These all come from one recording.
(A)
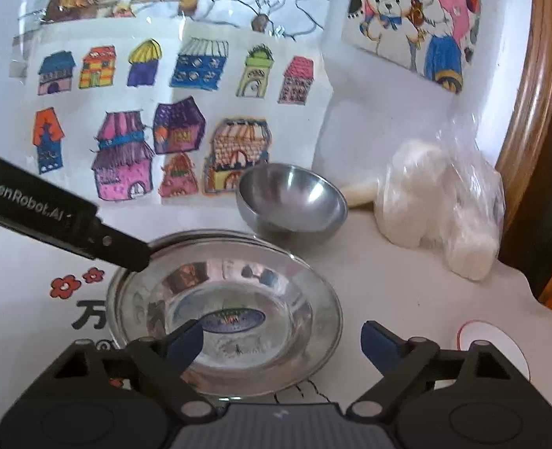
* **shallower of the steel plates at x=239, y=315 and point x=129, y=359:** point x=129, y=359
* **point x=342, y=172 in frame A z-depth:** 40.8 cm
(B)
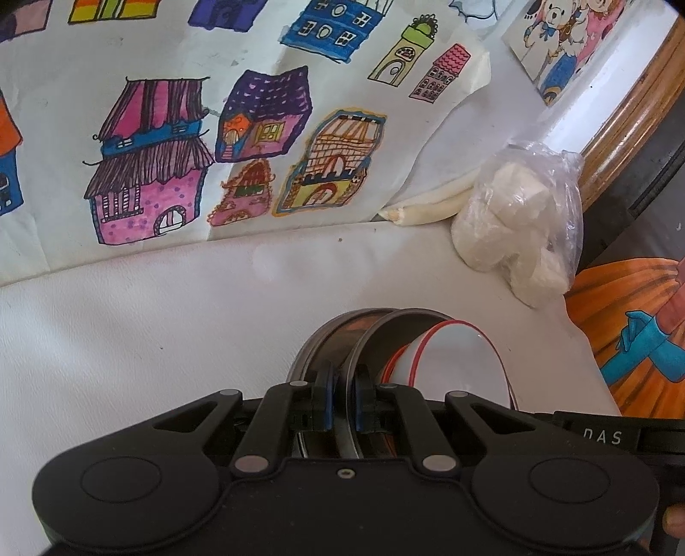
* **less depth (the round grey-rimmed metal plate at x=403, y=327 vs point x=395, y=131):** the round grey-rimmed metal plate at x=403, y=327
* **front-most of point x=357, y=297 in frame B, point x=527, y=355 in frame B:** point x=357, y=297 in frame B
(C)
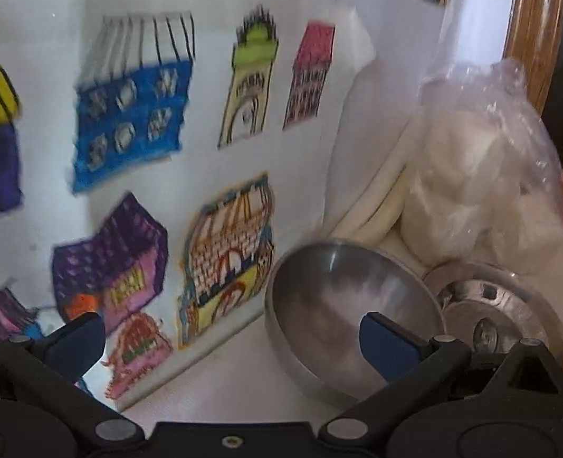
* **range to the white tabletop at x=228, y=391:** 22.6 cm
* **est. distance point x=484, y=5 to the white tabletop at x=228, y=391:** 54.3 cm
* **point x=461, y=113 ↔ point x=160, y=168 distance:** 27.5 cm
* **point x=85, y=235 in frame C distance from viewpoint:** 13.7 cm
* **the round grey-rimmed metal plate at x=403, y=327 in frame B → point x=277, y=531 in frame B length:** 13.5 cm
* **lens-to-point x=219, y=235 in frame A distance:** 24.9 cm
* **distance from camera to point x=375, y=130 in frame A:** 39.0 cm
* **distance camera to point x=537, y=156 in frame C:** 29.9 cm
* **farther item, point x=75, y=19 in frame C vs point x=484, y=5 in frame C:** point x=484, y=5 in frame C
